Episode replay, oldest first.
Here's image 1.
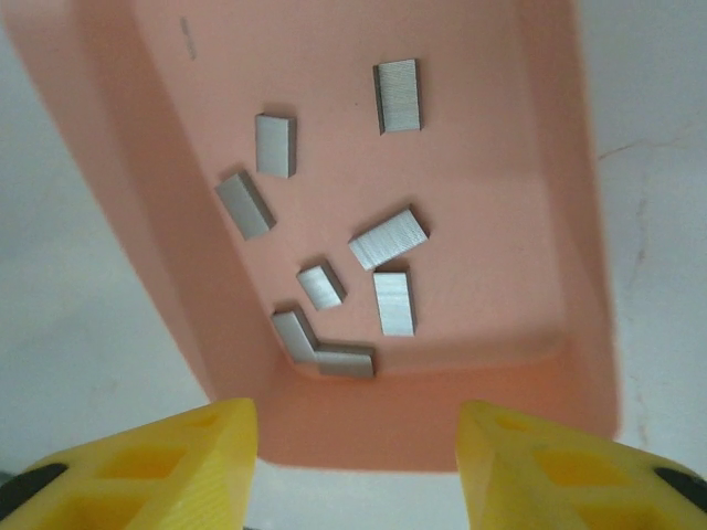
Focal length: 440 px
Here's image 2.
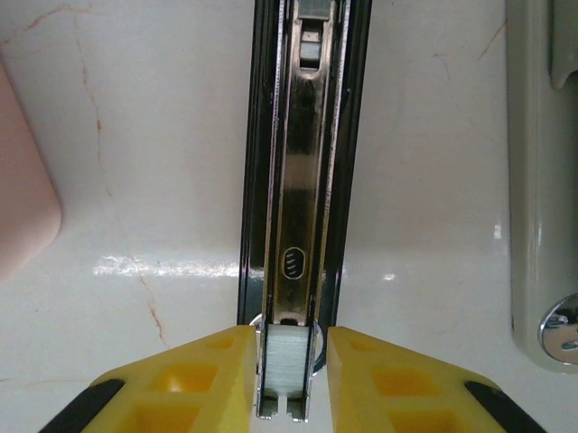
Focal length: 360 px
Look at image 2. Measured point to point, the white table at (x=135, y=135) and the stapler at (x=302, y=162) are 6 cm apart.
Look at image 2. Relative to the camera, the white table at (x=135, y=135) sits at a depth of 12 cm.
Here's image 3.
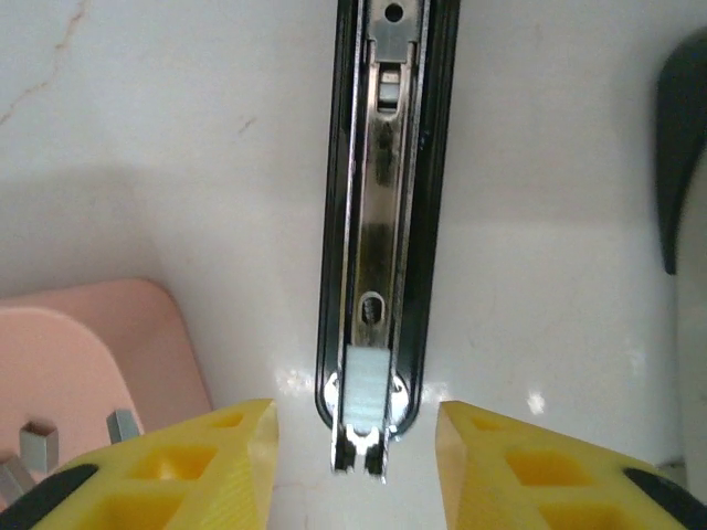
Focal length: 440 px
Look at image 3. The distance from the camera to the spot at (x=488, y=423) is 8 cm.
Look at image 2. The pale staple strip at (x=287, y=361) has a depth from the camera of 10 cm.
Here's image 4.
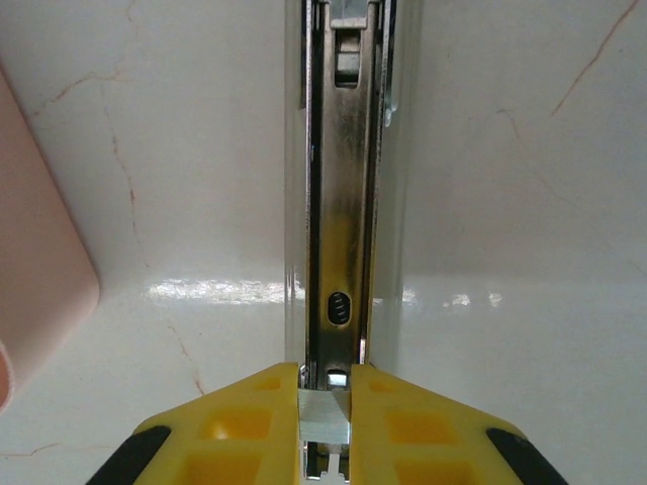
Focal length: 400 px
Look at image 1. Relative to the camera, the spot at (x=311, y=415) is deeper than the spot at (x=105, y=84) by 4 cm.
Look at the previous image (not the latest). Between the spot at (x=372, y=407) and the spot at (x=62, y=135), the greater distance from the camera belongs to the spot at (x=62, y=135).
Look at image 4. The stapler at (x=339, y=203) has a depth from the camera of 9 cm.
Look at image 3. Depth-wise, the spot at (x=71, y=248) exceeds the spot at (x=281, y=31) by 3 cm.
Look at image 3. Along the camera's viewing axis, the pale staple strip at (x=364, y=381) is 12 cm out.
